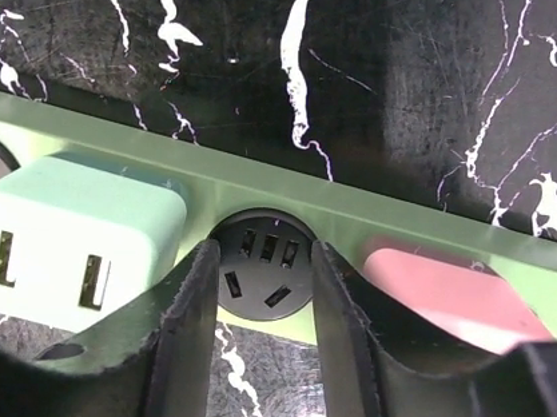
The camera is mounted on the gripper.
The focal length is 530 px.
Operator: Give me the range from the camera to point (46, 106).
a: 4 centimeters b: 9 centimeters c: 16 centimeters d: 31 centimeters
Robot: c
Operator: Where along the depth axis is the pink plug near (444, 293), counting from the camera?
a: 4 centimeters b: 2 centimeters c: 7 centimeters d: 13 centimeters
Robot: d
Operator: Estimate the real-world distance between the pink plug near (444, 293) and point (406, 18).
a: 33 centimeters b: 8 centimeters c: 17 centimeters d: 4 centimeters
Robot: b
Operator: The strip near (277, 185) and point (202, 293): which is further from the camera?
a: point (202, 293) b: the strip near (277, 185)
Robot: b
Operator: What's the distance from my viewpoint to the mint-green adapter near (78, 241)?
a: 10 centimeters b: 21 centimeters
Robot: a
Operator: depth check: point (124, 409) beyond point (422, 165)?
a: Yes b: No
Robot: b
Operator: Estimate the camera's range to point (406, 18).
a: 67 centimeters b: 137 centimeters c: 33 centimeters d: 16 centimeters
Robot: d
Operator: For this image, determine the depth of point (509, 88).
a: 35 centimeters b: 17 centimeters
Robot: b
